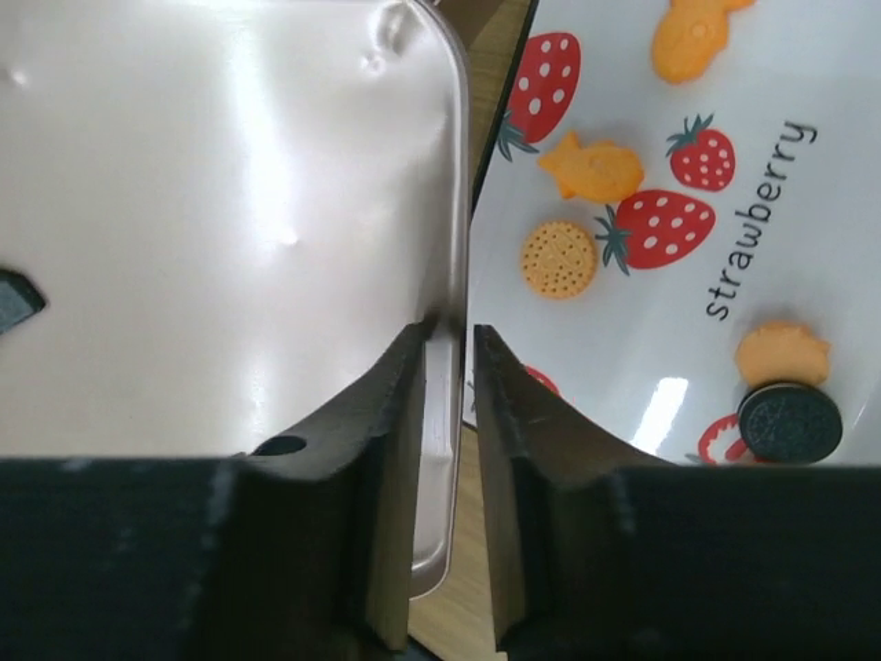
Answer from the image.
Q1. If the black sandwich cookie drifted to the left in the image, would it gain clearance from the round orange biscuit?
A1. no

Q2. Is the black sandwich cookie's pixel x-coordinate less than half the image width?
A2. no

